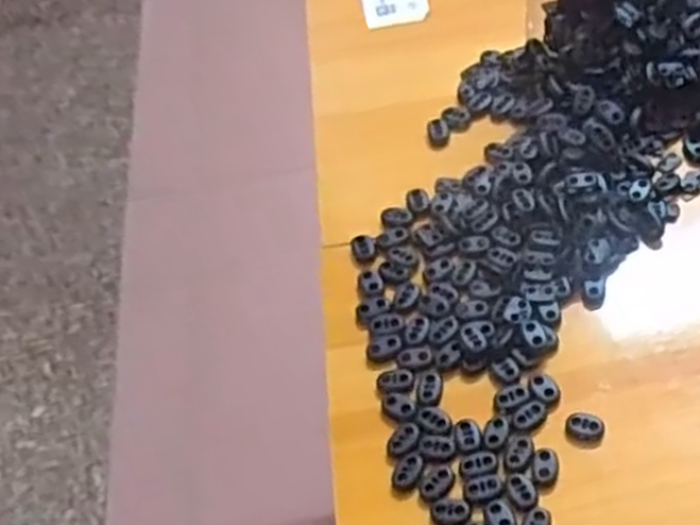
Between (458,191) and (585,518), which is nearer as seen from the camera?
(585,518)

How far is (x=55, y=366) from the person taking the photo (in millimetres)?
1244

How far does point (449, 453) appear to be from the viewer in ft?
1.50

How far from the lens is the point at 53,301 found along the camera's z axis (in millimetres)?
1315

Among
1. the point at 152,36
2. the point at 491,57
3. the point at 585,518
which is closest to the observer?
the point at 585,518

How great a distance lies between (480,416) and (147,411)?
75.3cm

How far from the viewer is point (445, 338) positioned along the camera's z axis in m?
0.50

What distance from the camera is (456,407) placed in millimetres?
475

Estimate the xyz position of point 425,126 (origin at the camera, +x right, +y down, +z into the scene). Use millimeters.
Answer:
(57, -95, 622)

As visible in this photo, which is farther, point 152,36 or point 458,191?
point 152,36

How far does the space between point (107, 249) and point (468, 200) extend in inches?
35.49

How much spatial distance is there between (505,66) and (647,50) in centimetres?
10.6

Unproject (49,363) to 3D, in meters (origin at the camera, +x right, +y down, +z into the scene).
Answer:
(-0.373, 0.141, 1.247)

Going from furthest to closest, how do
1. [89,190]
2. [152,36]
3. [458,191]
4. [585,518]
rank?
1. [152,36]
2. [89,190]
3. [458,191]
4. [585,518]

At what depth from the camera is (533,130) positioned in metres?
0.58

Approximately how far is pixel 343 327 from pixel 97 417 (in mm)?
733

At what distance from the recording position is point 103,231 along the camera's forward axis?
139.2 cm

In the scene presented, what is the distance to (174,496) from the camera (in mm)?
1051

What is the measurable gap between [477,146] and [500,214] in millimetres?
74

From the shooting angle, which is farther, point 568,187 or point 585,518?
point 568,187

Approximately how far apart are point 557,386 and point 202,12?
127.0 centimetres

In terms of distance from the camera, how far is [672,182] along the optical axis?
0.53 m

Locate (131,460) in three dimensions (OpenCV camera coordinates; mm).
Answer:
(-251, 245, 1111)
